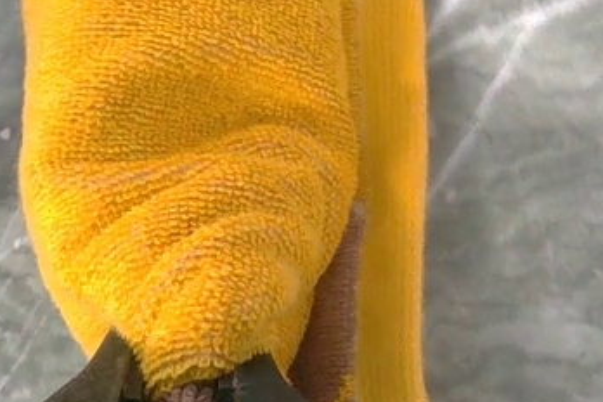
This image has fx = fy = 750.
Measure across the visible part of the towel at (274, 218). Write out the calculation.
True size ≈ 8.3 cm
Edges: (27, 222), (422, 216)
Size in pixels = √((422 - 27)² + (222 - 216)²) = 395 px
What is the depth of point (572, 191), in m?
0.16
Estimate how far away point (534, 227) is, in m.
0.16
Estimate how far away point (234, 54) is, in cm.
13.6
